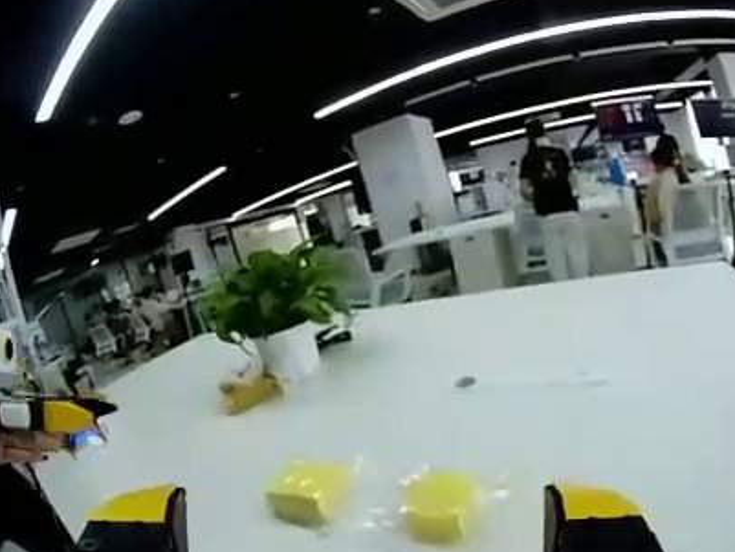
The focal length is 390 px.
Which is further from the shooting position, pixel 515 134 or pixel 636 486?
pixel 515 134

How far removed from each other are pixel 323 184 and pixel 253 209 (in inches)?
45.71

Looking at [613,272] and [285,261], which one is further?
[613,272]

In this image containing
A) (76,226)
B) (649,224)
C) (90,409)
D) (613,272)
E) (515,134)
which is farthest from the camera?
(515,134)

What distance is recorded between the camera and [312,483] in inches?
16.53

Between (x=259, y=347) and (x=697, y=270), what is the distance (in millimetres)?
1191

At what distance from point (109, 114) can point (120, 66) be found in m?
0.742

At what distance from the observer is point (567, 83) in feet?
17.107

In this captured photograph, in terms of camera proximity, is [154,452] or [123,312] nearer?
[154,452]

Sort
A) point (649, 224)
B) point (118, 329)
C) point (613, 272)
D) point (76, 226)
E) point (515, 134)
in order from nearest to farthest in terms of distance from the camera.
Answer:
point (649, 224) → point (613, 272) → point (76, 226) → point (118, 329) → point (515, 134)

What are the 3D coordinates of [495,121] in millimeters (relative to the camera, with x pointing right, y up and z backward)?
(2138, 2647, -5949)

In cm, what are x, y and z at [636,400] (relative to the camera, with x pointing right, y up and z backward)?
(37.4, -16.0, -42.0)

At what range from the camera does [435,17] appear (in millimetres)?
2470

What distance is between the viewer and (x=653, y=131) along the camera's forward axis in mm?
2471

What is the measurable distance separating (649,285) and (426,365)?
63.2cm

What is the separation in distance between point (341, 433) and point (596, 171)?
574.1cm

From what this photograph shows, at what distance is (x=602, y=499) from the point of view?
0.076 metres

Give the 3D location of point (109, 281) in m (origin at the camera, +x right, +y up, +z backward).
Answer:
(-4.242, 0.030, -5.368)

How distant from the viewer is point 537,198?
8.802 feet

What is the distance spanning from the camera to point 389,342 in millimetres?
998

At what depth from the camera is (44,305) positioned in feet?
15.088

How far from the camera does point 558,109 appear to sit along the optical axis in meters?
5.538

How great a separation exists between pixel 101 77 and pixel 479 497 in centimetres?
340.2
